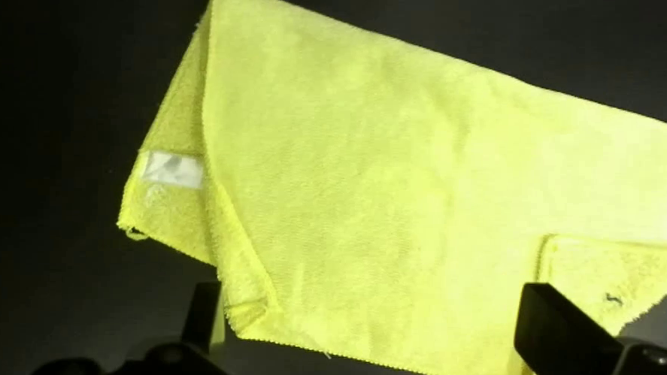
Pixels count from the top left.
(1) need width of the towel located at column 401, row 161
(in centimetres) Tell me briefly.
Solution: 18.8 centimeters, roughly.
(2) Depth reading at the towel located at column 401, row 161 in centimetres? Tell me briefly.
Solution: 33.4 centimeters or so.
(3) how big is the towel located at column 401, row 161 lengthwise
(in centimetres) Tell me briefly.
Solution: close to 33.0 centimeters
